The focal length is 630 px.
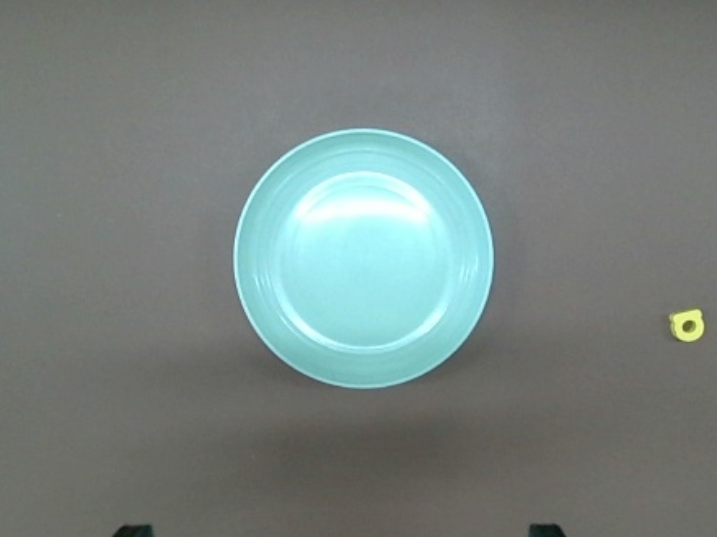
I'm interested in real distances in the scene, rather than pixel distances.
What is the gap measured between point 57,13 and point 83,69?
4.6 centimetres

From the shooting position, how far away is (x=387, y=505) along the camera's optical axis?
1.686 ft

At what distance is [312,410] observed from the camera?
1.682 ft

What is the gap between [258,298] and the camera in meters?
0.49

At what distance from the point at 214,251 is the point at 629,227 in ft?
1.10

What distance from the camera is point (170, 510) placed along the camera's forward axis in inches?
20.38

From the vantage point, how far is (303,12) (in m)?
0.50

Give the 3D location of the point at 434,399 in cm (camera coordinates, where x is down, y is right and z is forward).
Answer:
(10.8, 6.2, 51.0)

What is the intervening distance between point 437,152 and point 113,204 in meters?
0.26

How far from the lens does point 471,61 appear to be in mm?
500

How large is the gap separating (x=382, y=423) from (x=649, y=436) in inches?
8.78

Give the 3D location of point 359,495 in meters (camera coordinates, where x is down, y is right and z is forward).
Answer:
(0.189, 0.001, 0.514)

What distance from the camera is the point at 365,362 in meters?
0.50

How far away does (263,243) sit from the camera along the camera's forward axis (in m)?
0.49

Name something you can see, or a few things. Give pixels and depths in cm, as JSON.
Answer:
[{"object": "green plate", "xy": [364, 259], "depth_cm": 50.2}]
